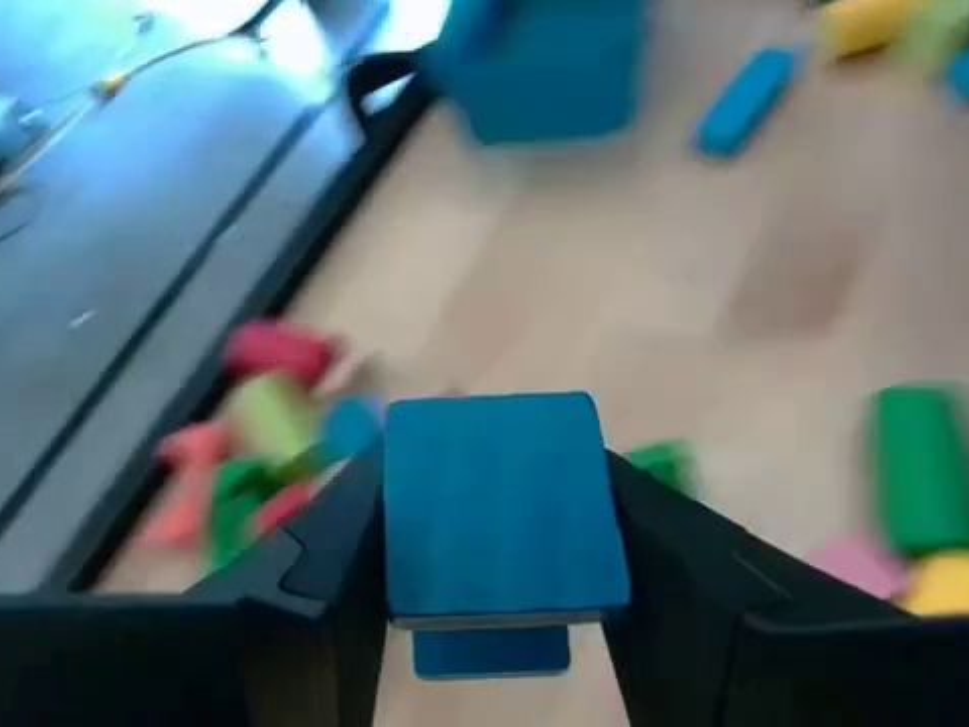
A list of the two items meant to run from right to left was accidentally written left to right. Which item heads that mistaken list, the green cylinder seen at (933,497) or the green block seen at (273,417)?

the green block

If you packed items into a bag while scanning the picture left to right, would the blue block seen at (507,556) go in after the green block seen at (273,417)?

yes

Which direction word would mislead someone about where the blue block seen at (507,556) is relative to the green cylinder seen at (933,497), right or left?

right

Suppose someone insists the green cylinder seen at (933,497) is not farther from the camera than the green block seen at (273,417). Are they wrong or right?

right

